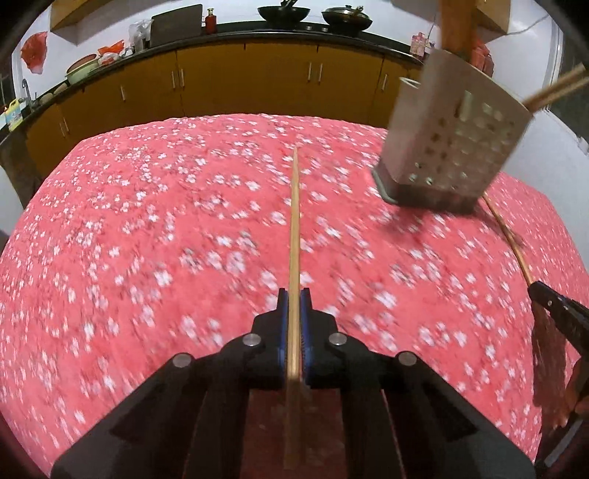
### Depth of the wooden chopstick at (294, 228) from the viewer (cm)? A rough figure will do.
15 centimeters

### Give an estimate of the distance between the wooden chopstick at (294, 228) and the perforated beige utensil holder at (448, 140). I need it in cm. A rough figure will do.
14 centimeters

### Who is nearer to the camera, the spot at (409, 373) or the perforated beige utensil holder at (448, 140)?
the spot at (409, 373)

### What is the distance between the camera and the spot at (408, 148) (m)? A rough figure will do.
0.15 meters

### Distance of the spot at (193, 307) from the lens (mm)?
121 millimeters

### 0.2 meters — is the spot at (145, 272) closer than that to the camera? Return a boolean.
true

